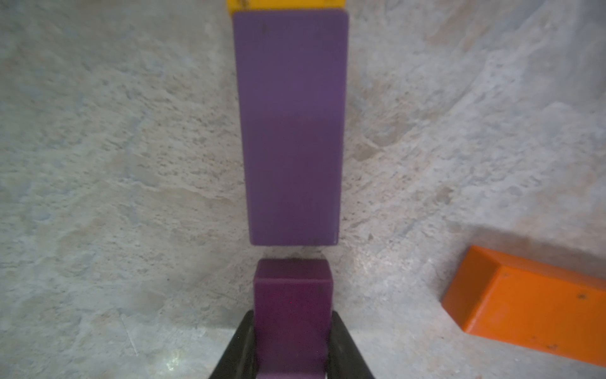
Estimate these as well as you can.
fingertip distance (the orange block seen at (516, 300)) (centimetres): 8.3
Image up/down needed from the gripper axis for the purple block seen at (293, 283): up
